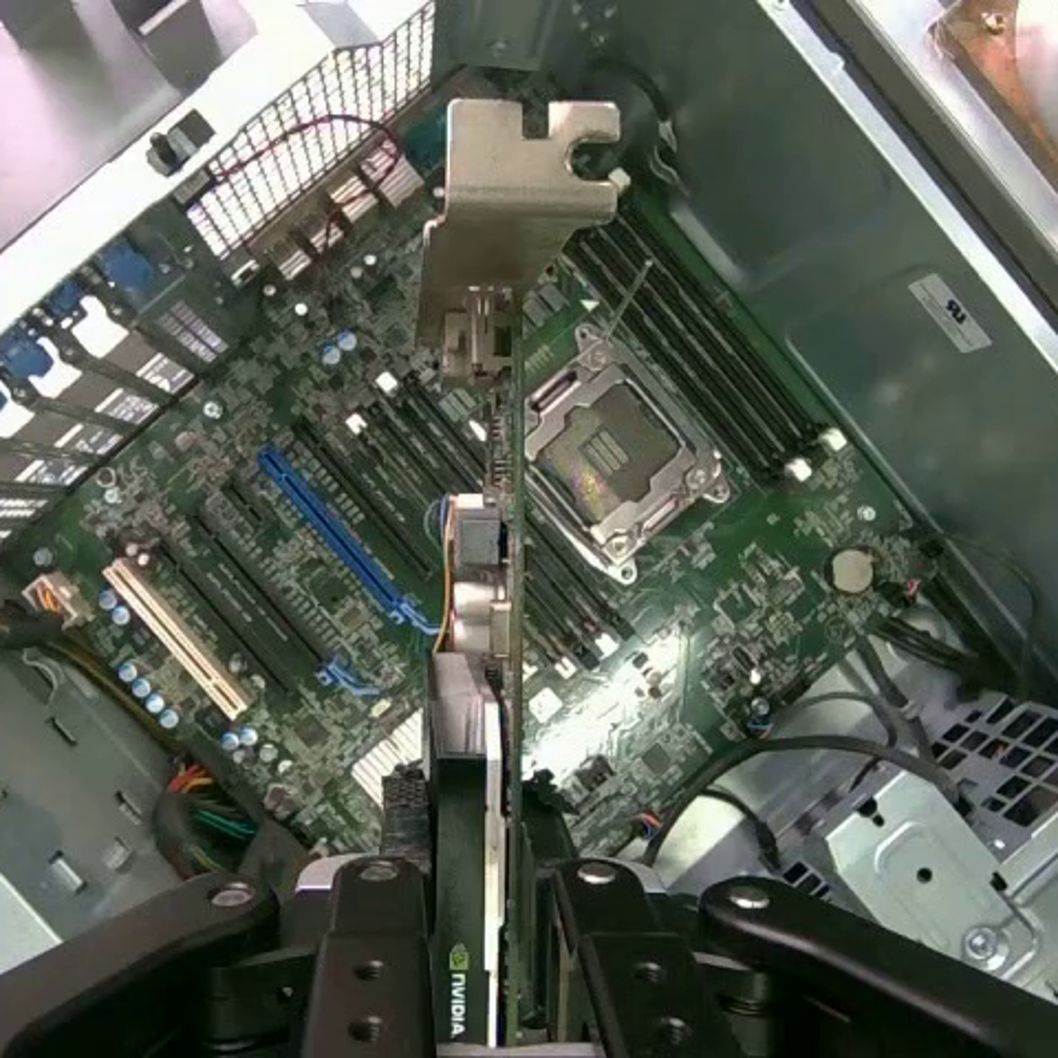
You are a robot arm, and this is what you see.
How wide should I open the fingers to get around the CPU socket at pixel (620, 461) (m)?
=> About 0.077 m across.
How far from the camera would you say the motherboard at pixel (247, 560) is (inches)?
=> It's roughly 15.2 in from the lens.
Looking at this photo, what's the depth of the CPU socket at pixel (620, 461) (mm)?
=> It's about 389 mm away.
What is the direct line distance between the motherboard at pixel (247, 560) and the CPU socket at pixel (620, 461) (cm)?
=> 17.2 cm
